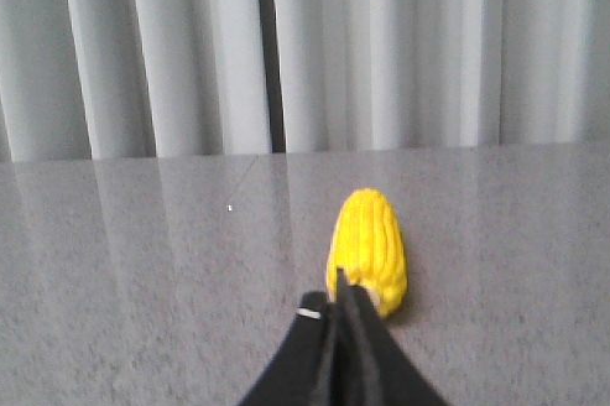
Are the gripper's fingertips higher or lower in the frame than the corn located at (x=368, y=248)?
In the frame, the gripper's fingertips appear lower than the corn located at (x=368, y=248).
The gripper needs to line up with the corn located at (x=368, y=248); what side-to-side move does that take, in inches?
0.8 inches to the right or so.
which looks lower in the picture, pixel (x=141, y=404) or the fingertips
In the picture, pixel (x=141, y=404) appears lower than the fingertips.
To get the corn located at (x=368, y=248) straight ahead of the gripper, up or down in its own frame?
It's down.
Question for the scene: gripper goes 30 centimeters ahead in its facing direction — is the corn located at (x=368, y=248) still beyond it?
no
